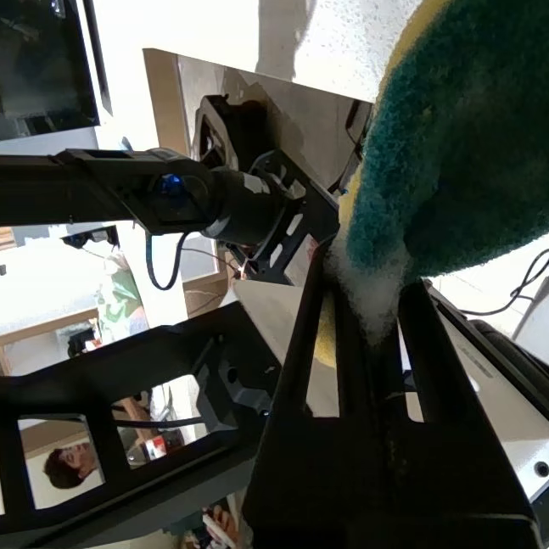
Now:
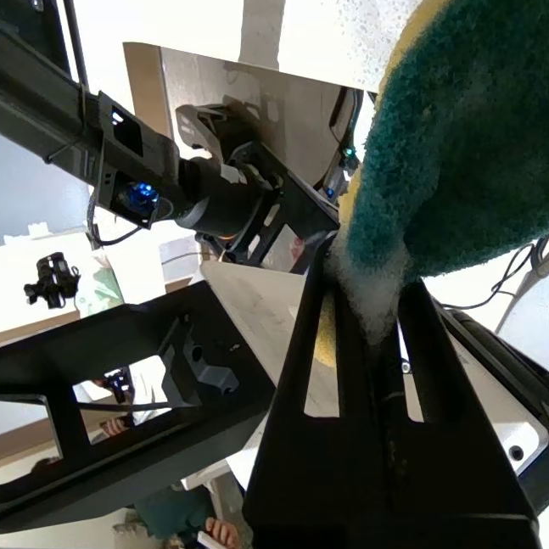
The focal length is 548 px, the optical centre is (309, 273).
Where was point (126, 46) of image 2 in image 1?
[146, 52]
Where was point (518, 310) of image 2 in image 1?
[536, 315]
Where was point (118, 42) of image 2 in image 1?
[138, 48]
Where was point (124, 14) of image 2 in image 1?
[145, 22]
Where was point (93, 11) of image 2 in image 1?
[114, 17]
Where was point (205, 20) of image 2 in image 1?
[228, 32]
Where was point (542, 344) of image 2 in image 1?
out of view
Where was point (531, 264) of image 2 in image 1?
out of view
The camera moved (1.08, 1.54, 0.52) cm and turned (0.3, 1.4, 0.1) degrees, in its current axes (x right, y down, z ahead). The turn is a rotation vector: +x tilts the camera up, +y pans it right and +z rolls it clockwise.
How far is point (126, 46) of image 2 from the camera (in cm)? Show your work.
In image 1: (146, 52)
Lens distortion: small
With the camera's turn undone = (146, 52) rotated by (-0.3, -1.4, -0.1) degrees = (131, 54)
Parallax in y = 54 − 46 = 8 px, too small to triangulate
Estimated depth ≈ 109.8 cm
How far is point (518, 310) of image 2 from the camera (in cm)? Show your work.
In image 1: (536, 315)
Lens distortion: small
With the camera's turn undone = (536, 315) rotated by (-0.3, -1.4, -0.1) degrees = (521, 317)
Parallax in y = 317 − 310 = 7 px, too small to triangulate
Estimated depth ≈ 114.2 cm
